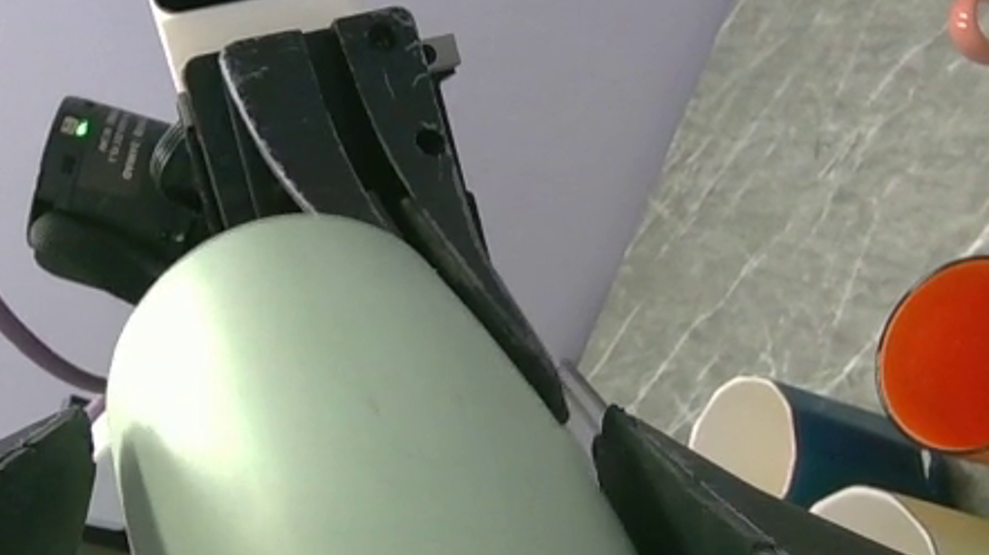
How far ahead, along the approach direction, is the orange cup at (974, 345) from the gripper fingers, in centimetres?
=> 17
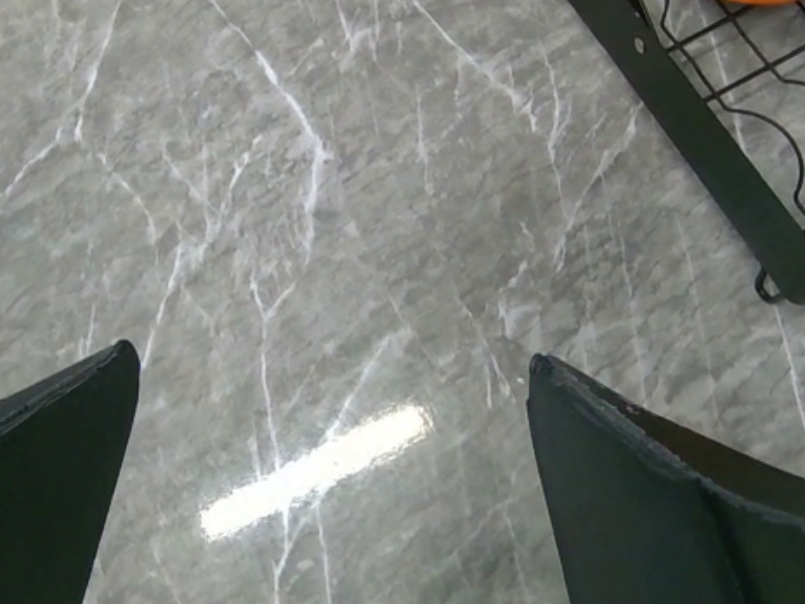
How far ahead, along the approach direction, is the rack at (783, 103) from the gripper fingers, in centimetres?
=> 25
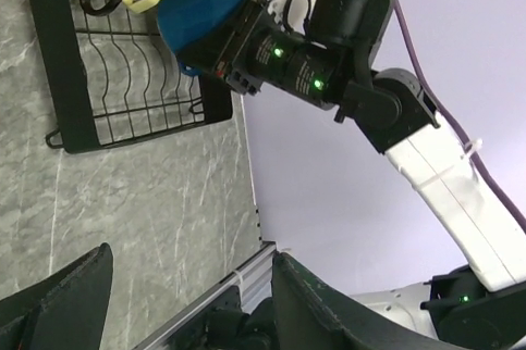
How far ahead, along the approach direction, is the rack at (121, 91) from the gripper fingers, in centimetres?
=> 37
